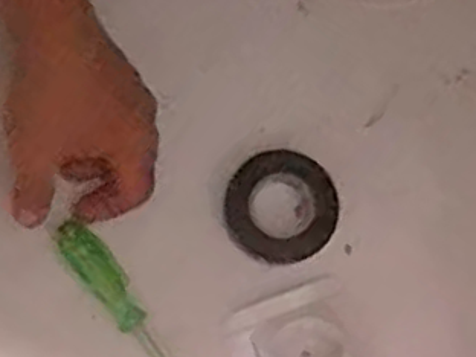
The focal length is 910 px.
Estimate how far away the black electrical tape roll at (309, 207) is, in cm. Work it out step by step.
Endpoints: (222, 207), (340, 207)
Actual span: about 7.0 cm
Apparent span = 340 - 222 = 118 px
Distance = focal length * actual span / apparent span = 910 * 7.0 / 118 = 54.0 cm
